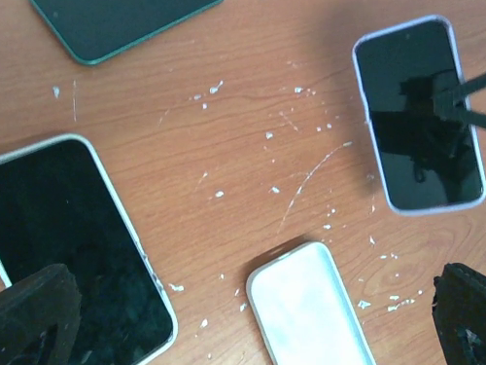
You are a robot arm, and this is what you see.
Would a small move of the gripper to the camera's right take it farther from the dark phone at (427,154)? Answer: no
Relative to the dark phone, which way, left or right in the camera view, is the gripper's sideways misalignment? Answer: left
